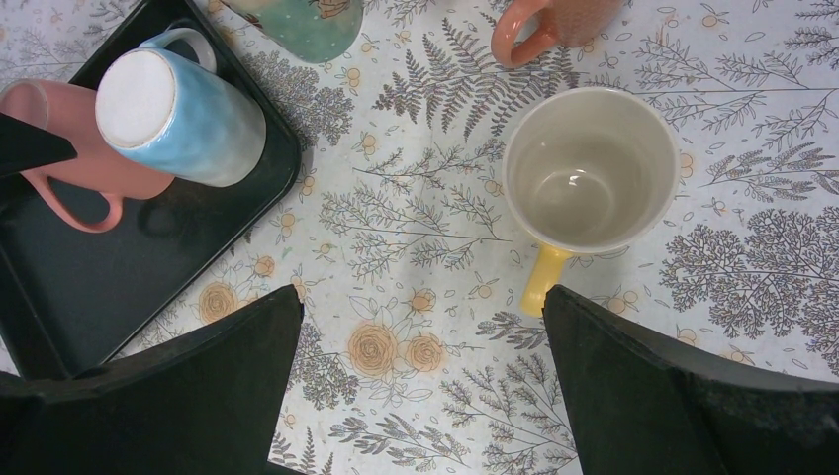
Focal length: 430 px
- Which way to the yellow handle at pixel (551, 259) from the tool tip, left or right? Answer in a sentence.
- Relative to the gripper, the yellow handle at pixel (551, 259) is on the right.
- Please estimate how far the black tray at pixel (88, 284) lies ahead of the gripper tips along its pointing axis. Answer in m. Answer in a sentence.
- The remaining forward travel before the fingers are even with the black tray at pixel (88, 284) is 0.148 m.
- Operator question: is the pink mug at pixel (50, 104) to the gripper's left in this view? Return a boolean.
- true
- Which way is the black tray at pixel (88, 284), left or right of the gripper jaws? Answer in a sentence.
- To bring the tool in line with the black tray at pixel (88, 284), nudge it left.
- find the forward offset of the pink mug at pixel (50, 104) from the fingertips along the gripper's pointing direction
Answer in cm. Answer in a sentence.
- Along the gripper's pointing direction, the pink mug at pixel (50, 104) lies ahead of the fingertips by 19.1 cm.
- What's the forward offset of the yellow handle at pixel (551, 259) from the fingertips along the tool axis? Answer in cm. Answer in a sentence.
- The fingertips would come level with the yellow handle at pixel (551, 259) after a forward move of 4.9 cm.
